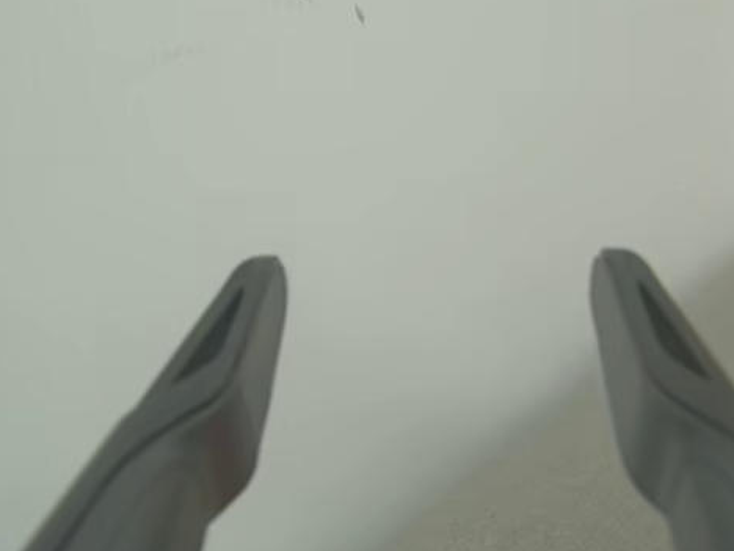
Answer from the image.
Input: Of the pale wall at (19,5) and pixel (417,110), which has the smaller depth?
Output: the pale wall at (19,5)
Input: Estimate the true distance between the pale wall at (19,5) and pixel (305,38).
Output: approx. 11.7 centimetres
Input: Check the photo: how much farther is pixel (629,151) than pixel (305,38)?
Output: approx. 14.1 centimetres
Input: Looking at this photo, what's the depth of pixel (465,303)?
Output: approx. 45.6 centimetres
